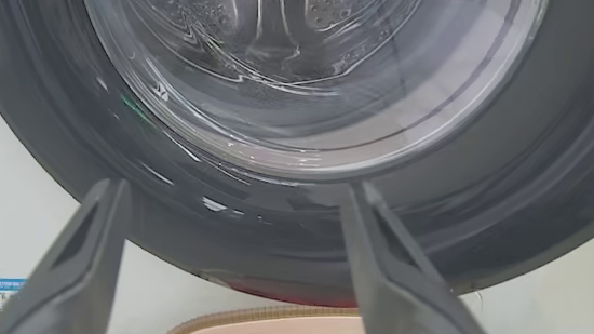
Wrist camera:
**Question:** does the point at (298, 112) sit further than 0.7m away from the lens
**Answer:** no

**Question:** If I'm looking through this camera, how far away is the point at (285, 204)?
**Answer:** 0.422m

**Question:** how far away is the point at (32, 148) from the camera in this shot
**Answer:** 0.384m

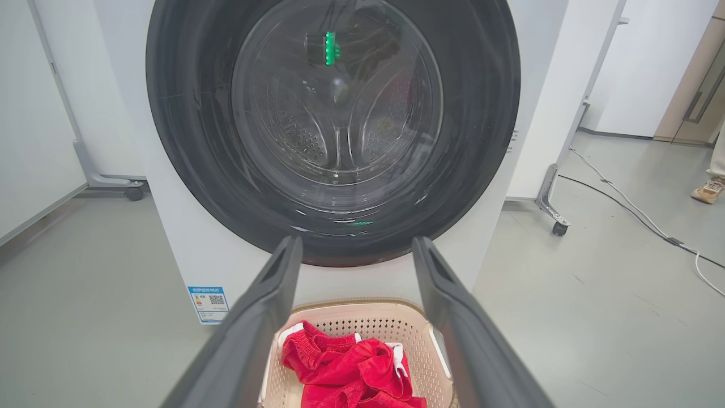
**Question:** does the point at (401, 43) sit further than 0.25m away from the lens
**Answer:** yes

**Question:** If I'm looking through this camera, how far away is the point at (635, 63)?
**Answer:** 2.354m

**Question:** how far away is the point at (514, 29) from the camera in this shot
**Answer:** 0.301m

